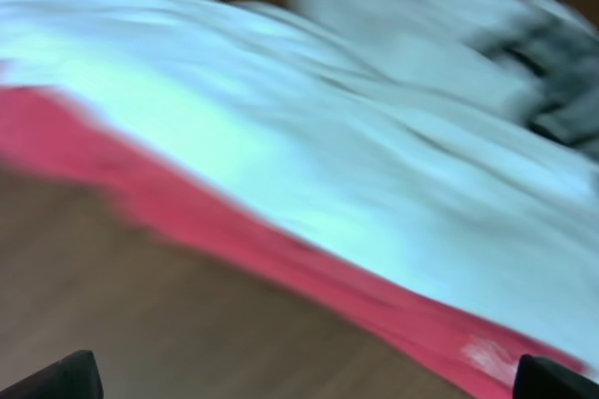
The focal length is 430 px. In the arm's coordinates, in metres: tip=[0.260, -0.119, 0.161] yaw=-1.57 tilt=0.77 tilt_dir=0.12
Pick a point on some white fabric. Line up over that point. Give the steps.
White fabric: at (337, 119)
Where the gripper would land: (349, 370)
Gap right in the picture ~ -0.004 m
Gap up in the picture ~ 0.151 m
Picture right, in the arm's axes = (cos(yaw), sin(yaw)) = (cos(-1.57), sin(-1.57)) = (0.001, -1.000)
Picture up, in the arm's axes = (-sin(yaw), cos(yaw)) = (1.000, 0.001)
Move = gap right * picture right + gap up * picture up = -0.004 * (0.001, -1.000) + 0.151 * (1.000, 0.001) = (0.151, 0.004) m
New position = tip + move = (0.260, -0.119) + (0.151, 0.004) = (0.411, -0.115) m
Length of the move = sqrt(0.151**2 + 0.004**2) = 0.151 m
Lined up to begin with (within 0.02 m)? 0.151 >= 0.02, so no
